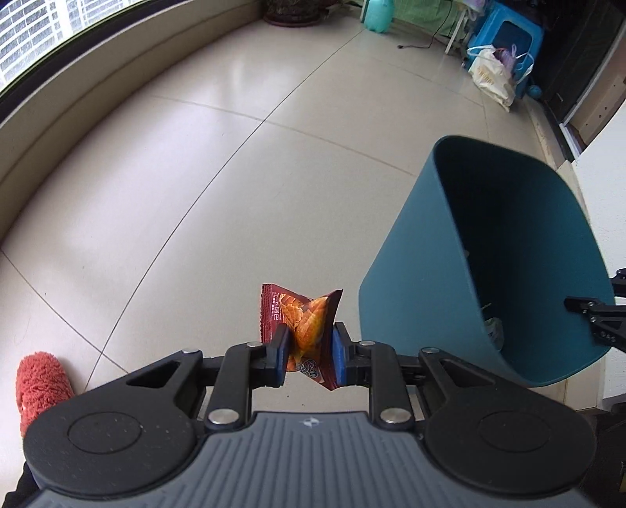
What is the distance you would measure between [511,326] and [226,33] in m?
1.350

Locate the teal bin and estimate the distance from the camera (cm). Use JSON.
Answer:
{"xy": [423, 289], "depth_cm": 21.9}

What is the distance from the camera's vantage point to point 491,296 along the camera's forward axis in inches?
15.17

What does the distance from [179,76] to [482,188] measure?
0.902 m

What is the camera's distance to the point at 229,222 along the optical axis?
0.499 meters

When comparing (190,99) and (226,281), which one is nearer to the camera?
(226,281)

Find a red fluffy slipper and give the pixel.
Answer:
(40, 385)

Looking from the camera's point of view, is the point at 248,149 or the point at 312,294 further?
the point at 248,149

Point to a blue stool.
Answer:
[505, 39]

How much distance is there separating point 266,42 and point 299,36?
0.531ft

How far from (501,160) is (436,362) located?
27.5cm

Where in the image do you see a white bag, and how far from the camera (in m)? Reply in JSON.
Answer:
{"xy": [491, 76], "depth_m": 0.842}

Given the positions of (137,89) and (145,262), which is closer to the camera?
(145,262)

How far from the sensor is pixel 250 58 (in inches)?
31.22

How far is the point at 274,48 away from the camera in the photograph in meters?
0.845

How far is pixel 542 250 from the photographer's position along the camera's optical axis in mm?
291

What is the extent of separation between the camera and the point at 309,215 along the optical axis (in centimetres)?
52.5

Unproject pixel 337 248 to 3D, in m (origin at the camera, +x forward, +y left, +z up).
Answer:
(0.501, -0.046, 0.021)

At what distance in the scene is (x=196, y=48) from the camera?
2.660 feet

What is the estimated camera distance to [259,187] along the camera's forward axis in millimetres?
542

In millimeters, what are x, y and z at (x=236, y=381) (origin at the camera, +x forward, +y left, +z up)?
(76, 21, -34)
